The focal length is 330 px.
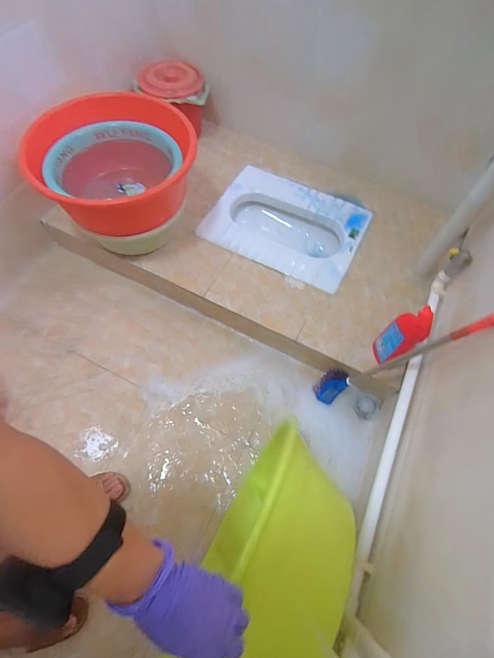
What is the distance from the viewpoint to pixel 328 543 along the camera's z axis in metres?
0.463

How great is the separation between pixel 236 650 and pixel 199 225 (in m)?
0.997

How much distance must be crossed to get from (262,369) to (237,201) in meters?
0.602

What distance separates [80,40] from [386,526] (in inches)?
57.86

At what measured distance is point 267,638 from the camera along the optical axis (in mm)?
442

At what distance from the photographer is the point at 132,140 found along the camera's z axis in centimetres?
93.3

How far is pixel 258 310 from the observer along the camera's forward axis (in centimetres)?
94.4

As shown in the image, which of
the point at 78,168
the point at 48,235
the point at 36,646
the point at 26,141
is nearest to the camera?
the point at 36,646

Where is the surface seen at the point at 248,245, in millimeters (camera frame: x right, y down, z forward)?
(5, -267, 1057)

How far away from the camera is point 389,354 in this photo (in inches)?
31.54

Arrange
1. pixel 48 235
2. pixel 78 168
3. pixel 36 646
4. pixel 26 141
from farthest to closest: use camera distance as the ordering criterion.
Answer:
1. pixel 48 235
2. pixel 78 168
3. pixel 26 141
4. pixel 36 646

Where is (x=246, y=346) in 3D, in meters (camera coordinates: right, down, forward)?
(-0.002, 0.053, 1.007)

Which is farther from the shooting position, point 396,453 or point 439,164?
point 439,164

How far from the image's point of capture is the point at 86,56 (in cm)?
102.4

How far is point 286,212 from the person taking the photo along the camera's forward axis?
116.6 cm

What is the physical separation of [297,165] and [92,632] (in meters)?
1.426

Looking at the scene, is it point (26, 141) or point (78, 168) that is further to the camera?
point (78, 168)

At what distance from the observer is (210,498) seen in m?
0.806

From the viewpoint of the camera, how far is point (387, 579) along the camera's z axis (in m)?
0.541

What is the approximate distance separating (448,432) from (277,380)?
18.06 inches

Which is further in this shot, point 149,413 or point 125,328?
point 125,328

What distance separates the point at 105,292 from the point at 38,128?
453 millimetres

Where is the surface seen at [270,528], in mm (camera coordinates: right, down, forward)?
(35, 294, 486)
